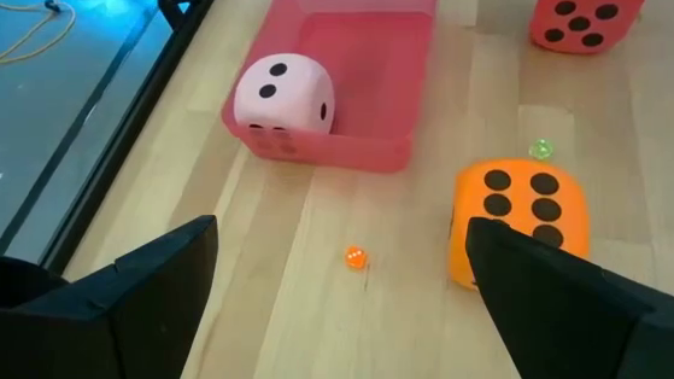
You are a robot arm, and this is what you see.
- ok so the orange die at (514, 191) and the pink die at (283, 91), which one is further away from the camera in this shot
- the pink die
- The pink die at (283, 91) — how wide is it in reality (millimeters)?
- 94 mm
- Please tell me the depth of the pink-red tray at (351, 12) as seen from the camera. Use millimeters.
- 492 mm
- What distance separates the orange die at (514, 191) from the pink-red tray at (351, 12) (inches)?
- 12.7 in
